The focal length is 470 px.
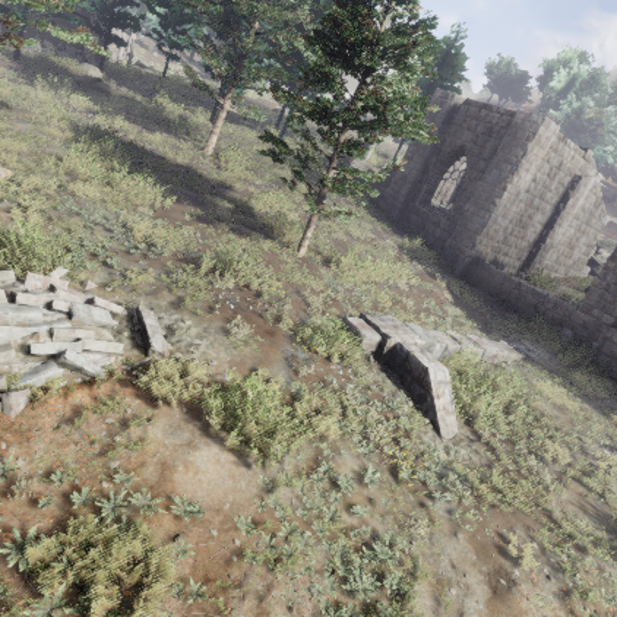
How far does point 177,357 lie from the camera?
7.95 m

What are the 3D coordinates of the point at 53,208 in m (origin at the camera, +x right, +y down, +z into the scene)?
(-5.91, -2.31, 10.95)

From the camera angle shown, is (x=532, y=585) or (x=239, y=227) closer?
(x=532, y=585)

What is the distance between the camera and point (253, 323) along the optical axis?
978 cm

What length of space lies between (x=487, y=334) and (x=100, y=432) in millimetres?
13000

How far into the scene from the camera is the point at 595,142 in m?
62.2

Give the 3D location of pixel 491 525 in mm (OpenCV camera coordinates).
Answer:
(3124, 3700, 7831)

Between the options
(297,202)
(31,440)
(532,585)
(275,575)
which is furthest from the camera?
(297,202)

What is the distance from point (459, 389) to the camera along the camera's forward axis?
11077 millimetres

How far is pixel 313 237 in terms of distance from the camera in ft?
53.2

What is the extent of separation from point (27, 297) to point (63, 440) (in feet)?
8.71

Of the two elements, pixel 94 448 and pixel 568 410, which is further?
pixel 568 410

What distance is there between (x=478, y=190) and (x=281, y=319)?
44.3 feet

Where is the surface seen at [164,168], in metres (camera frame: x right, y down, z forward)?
(-5.16, -4.99, 16.98)

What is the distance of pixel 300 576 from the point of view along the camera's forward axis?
5.63 metres

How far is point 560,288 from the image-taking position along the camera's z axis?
954 inches

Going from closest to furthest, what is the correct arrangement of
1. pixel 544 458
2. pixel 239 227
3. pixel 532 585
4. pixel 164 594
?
pixel 164 594
pixel 532 585
pixel 544 458
pixel 239 227

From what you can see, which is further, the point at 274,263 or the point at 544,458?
the point at 274,263

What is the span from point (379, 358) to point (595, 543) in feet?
17.4

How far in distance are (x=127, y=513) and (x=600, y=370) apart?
15.9 m

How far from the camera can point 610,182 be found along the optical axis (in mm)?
78146

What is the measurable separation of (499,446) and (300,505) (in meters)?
5.40

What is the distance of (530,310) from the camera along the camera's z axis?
59.6ft
